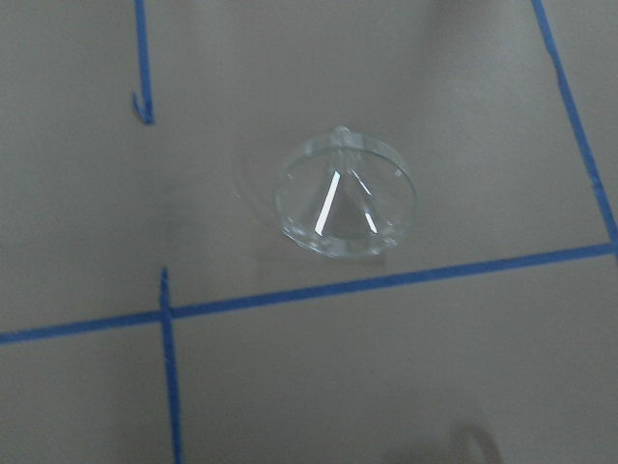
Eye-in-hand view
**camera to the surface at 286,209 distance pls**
About 40.3cm from the camera.

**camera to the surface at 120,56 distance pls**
About 44.2cm from the camera.

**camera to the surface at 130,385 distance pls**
About 37.3cm from the camera.

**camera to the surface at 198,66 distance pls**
About 43.8cm from the camera.

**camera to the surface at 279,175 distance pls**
About 41.0cm from the camera.

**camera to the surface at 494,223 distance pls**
About 39.5cm from the camera.

